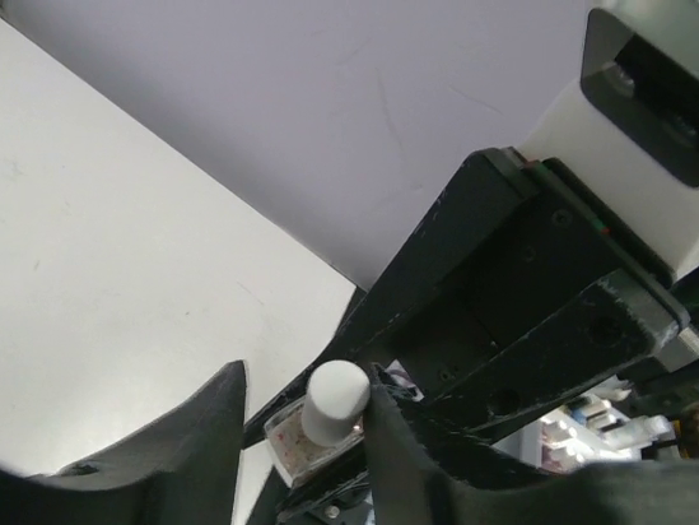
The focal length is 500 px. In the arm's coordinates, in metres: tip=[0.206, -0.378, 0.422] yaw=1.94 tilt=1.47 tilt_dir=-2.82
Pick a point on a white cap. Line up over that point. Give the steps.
White cap: pixel (338, 395)
Where the gripper would land: (302, 371)
Offset right in the picture ≈ 0.001 m
Offset up in the picture ≈ -0.013 m
Picture right, in the arm's axes = (cos(yaw), sin(yaw)) = (cos(1.94), sin(1.94)) = (-0.361, 0.933)
Picture up, in the arm's axes = (-sin(yaw), cos(yaw)) = (-0.933, -0.361)
Move = offset right · picture right + offset up · picture up = 0.001 · (-0.361, 0.933) + (-0.013) · (-0.933, -0.361) = (0.012, 0.006) m
Goal = tip + move = (0.206, -0.378) + (0.012, 0.006) = (0.218, -0.372) m
Distance to move = √(0.012² + 0.006²) = 0.013 m
Lined up already (within 0.02 m)? 0.013 < 0.02, so yes
